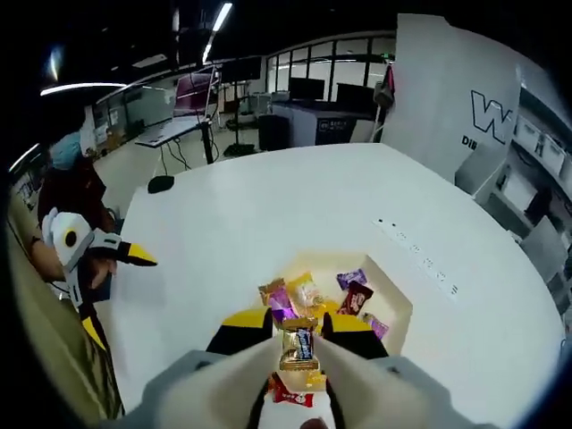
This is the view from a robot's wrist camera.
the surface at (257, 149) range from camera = 2.68 metres
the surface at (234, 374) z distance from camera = 0.05 metres
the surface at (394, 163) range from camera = 0.70 metres
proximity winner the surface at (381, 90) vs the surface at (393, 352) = the surface at (393, 352)
